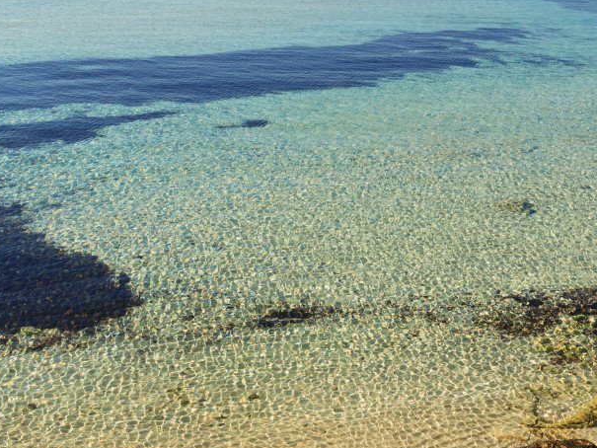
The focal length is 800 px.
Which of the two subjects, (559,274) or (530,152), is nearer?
(559,274)

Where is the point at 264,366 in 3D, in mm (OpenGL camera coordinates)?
(-285, -1279, -7356)

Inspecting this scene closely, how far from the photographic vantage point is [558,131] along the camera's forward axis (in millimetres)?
13337

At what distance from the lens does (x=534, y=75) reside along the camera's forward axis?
1747 centimetres

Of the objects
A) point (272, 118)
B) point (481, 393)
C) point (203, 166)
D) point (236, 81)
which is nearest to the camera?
point (481, 393)

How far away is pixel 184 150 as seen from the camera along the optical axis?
1301cm

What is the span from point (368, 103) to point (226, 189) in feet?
16.9

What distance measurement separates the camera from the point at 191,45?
21.2m

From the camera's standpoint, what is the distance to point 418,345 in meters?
7.53

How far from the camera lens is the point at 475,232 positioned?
9689 mm

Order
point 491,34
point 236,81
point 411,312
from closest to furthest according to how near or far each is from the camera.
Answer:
point 411,312 < point 236,81 < point 491,34

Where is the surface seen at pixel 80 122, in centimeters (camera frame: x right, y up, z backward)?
(-373, 177, -1463)

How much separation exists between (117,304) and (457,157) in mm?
6003

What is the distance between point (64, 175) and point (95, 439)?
20.4ft

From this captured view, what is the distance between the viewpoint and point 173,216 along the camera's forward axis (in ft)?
34.5

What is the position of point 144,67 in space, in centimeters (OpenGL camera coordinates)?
(-342, 354, -1880)

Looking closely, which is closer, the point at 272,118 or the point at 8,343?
the point at 8,343

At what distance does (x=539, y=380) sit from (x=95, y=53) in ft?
52.8

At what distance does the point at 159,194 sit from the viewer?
11219mm

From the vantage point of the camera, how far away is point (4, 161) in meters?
12.6

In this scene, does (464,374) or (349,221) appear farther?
(349,221)

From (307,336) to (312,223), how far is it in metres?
2.62

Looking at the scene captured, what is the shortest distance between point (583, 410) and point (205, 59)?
49.2 ft
